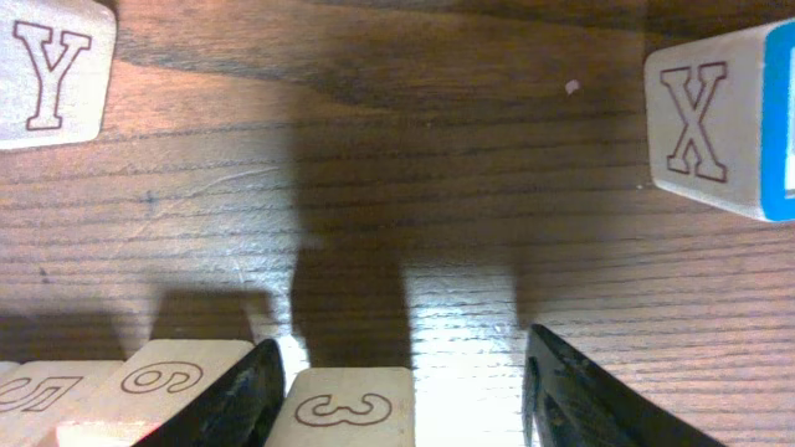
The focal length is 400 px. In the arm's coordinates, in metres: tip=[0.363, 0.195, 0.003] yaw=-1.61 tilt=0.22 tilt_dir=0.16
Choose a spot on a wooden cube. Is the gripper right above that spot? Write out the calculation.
Wooden cube: pixel (718, 78)
Where the gripper would land: (392, 369)
Error right in the picture ≈ 0.054 m
Error up in the picture ≈ 0.064 m
Picture right, in the arm's axes = (cos(yaw), sin(yaw)) = (cos(-1.61), sin(-1.61)) = (-0.039, -0.999)
Picture up, in the arm's axes = (-sin(yaw), cos(yaw)) = (0.999, -0.039)
Move = error right × picture right + error up × picture up = 0.054 × (-0.039, -0.999) + 0.064 × (0.999, -0.039) = (0.062, -0.056) m
Goal = tip + move = (0.363, 0.195) + (0.062, -0.056) = (0.425, 0.139) m
Length of the move = √(0.062² + (-0.056)²) = 0.084 m
Lined up (within 0.02 m)? 0.084 ≥ 0.02, so no
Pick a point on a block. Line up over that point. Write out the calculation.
Block: pixel (56, 31)
Where the gripper would land: (392, 369)
Error right in the picture ≈ -0.063 m
Error up in the picture ≈ 0.073 m
Picture right, in the arm's axes = (cos(yaw), sin(yaw)) = (cos(-1.61), sin(-1.61)) = (-0.039, -0.999)
Picture up, in the arm's axes = (-sin(yaw), cos(yaw)) = (0.999, -0.039)
Move = error right × picture right + error up × picture up = -0.063 × (-0.039, -0.999) + 0.073 × (0.999, -0.039) = (0.075, 0.060) m
Goal = tip + move = (0.363, 0.195) + (0.075, 0.060) = (0.438, 0.255) m
Length of the move = √(0.075² + 0.060²) = 0.096 m
Already lined up (within 0.02 m)? 0.096 ≥ 0.02, so no
